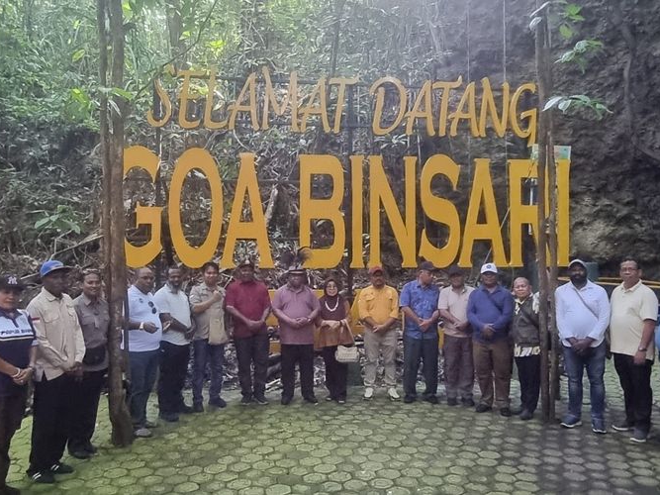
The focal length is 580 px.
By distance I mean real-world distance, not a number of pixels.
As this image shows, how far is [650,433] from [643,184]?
6.40m

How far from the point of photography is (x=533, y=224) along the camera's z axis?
25.1 ft

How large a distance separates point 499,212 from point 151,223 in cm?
660

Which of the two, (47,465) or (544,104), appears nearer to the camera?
(47,465)

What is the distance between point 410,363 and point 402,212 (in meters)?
4.57

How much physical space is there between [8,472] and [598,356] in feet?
17.3

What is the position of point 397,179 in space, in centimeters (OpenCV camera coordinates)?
(122, -123, 1056)

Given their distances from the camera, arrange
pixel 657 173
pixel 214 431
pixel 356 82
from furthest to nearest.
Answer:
pixel 657 173 → pixel 356 82 → pixel 214 431

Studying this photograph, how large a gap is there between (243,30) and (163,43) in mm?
1678

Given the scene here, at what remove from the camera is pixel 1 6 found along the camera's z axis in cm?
660

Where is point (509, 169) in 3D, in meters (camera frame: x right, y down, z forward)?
(2.31, -1.00, 7.51)

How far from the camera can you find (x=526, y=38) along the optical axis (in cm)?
1183

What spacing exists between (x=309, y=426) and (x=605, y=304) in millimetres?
3097

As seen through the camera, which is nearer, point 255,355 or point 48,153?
point 255,355

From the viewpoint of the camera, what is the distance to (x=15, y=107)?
9.91 metres

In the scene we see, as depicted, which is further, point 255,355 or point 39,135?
point 39,135

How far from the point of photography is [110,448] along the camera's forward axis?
521 centimetres

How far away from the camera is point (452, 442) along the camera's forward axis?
5366 millimetres

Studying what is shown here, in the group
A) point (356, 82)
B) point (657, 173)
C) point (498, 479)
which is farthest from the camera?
point (657, 173)

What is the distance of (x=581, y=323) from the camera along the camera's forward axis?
5.59m

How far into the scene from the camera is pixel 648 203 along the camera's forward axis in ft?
34.5

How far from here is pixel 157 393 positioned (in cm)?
633

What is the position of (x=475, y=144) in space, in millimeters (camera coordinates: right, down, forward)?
(2830, -2012, 11312)
